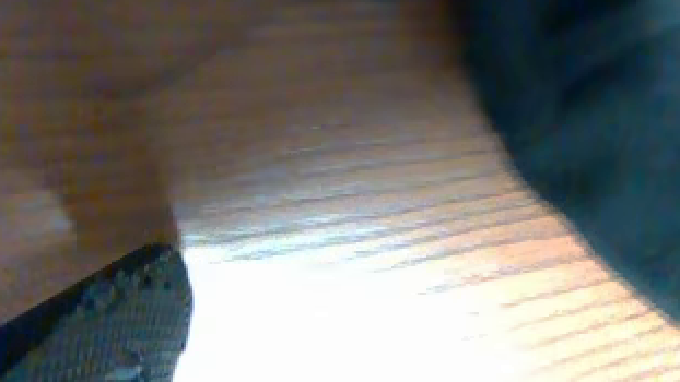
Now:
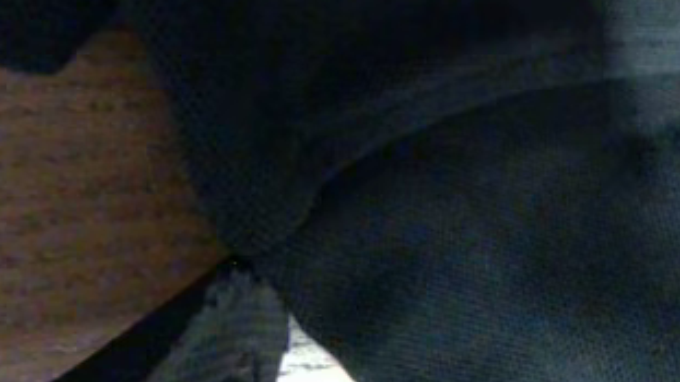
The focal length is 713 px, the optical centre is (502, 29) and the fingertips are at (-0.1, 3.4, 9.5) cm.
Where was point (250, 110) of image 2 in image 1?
[516, 32]
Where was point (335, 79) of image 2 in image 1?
[566, 8]
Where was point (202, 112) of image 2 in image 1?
[487, 33]
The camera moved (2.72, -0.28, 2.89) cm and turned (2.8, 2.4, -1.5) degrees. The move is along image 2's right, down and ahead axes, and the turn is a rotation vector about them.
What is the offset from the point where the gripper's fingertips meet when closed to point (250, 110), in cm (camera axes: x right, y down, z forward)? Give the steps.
Match in image 1: (516, 32)
Lens distortion: small
Without the rotation = (516, 32) rotated by (-2.8, -2.4, 1.5) degrees = (486, 67)
Parallax in x = 486 - 250 = 236 px
Pixels from centre = 486 - 502 = -16 px
Depth = (focal length * move right - pixels from centre * move ahead) / parallax = (713 * 2.72 - (-16) * 2.89) / 236 = (1939.36 - (-46.24)) / 236 = 1985.6 / 236 = 8.4 cm
Right of the camera = (x - centre x) * depth / focal length = (250 - 502) * 8.4 / 713 = -3.0 cm
Down from the camera = (y - centre y) * depth / focal length = (110 - 29) * 8.4 / 713 = 1.0 cm
From the fingertips = (right, down, depth) - fingertips = (-3.0, 1.0, 8.4) - (-0.1, 3.4, 9.5) = (-2.9, -2.4, -1.1) cm
Would closing now pinch that exact spot? no
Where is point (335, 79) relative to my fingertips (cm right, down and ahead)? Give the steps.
Match in image 1: (566, 8)
Lens distortion: small
Without the rotation = (566, 8) rotated by (-2.8, -2.4, 1.5) degrees = (536, 44)
Parallax in x = 536 - 335 = 201 px
Pixels from centre = 536 - 502 = 34 px
Depth = (focal length * move right - pixels from centre * move ahead) / parallax = (713 * 2.72 - 34 * 2.89) / 201 = (1939.36 - 98.26) / 201 = 1841.1 / 201 = 9.2 cm
Right of the camera = (x - centre x) * depth / focal length = (335 - 502) * 9.2 / 713 = -2.2 cm
Down from the camera = (y - centre y) * depth / focal length = (79 - 29) * 9.2 / 713 = 0.6 cm
From the fingertips = (right, down, depth) - fingertips = (-2.2, 0.6, 9.2) - (-0.1, 3.4, 9.5) = (-2.1, -2.8, -0.3) cm
Would closing now pinch that exact spot? no
